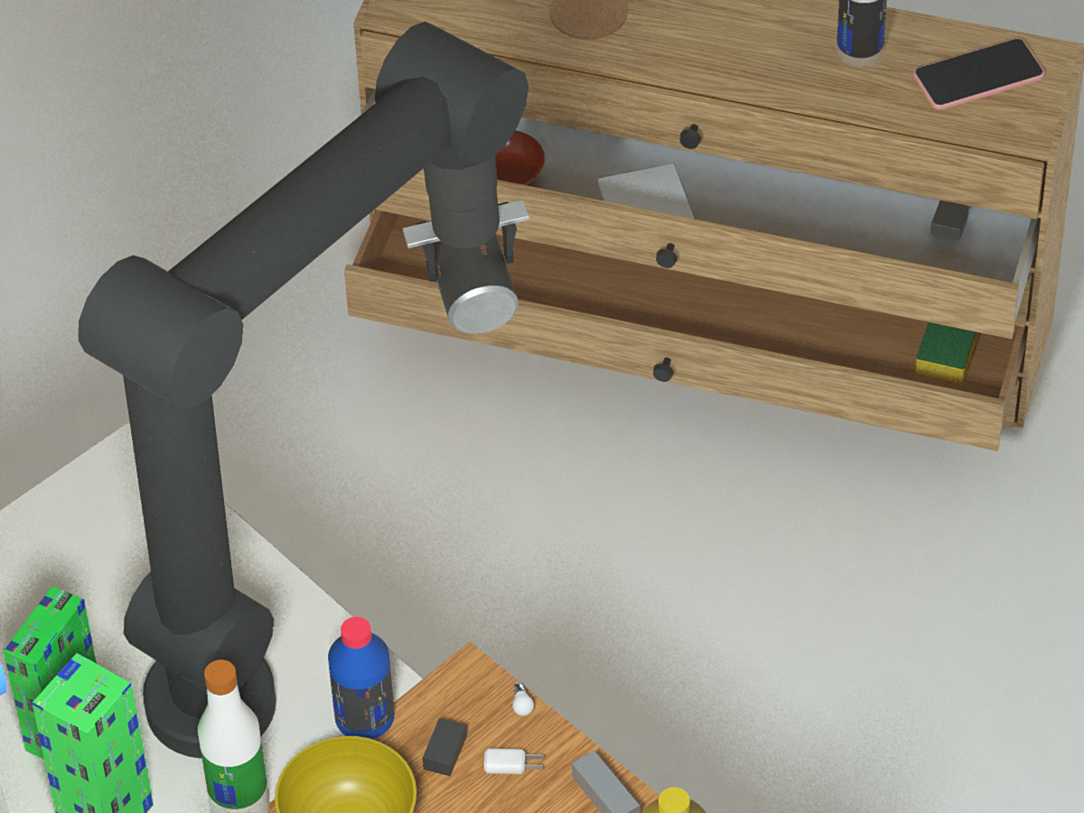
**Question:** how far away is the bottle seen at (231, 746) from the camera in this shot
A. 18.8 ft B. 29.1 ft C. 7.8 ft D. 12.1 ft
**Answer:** D

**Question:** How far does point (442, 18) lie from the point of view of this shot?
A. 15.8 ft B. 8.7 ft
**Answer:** A

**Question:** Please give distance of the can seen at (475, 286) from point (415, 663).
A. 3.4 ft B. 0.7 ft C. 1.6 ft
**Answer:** A

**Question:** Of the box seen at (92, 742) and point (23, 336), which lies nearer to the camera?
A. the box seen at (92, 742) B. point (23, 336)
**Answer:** A

